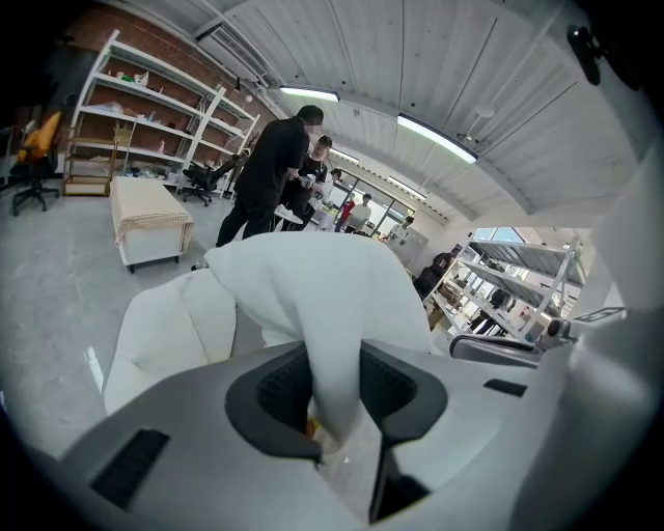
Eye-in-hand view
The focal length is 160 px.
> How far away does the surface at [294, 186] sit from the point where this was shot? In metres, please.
It's roughly 1.661m from the lens.
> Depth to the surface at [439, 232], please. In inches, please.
Maybe 183.0in.
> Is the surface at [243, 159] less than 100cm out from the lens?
Nope.
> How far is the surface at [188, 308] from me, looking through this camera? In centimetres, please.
It's about 36.3cm away.
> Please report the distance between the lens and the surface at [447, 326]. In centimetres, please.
The surface at [447, 326] sits about 197.5cm away.
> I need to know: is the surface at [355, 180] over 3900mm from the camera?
Yep.
